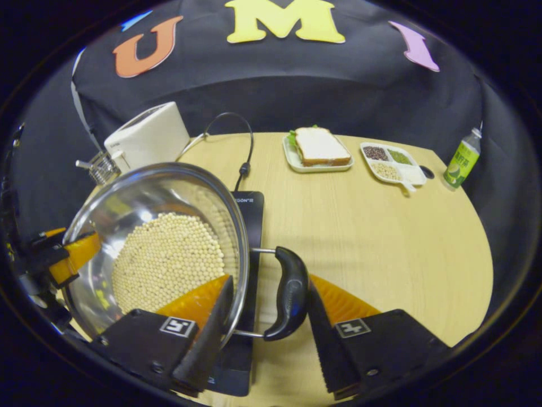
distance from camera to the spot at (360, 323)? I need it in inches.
The depth is 2.5 inches.
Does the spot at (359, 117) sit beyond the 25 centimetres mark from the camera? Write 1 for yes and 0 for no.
1
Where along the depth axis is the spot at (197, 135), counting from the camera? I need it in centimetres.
59.7 centimetres.
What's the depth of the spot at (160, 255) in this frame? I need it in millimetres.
Maybe 201 millimetres.
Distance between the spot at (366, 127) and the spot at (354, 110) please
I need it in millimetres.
Just about 87 millimetres.
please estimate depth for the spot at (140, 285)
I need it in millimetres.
The camera is 170 millimetres from the spot at (140, 285).
